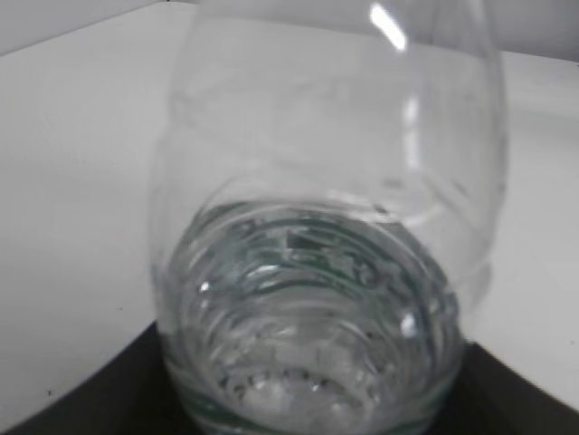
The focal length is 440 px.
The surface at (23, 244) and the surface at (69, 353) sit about 7 cm from each other.
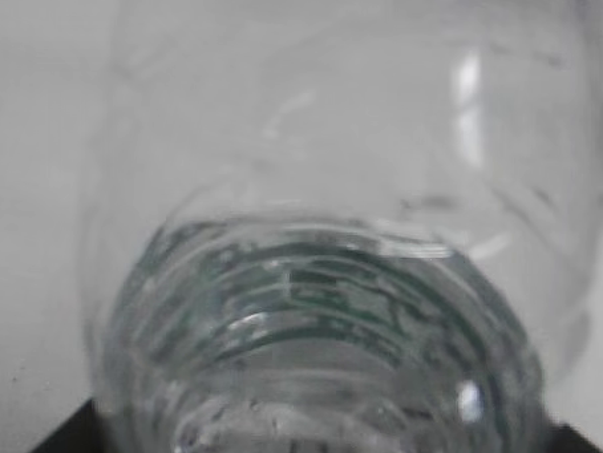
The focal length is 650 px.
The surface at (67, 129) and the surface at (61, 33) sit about 10 cm from each other.
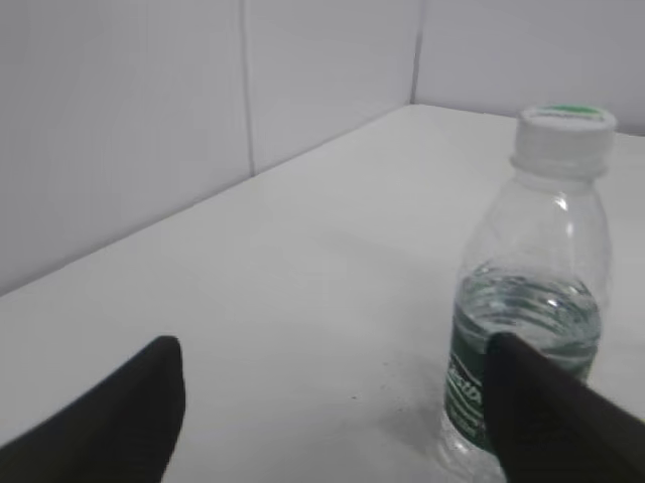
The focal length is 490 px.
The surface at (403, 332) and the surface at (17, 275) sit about 29 cm from each other.
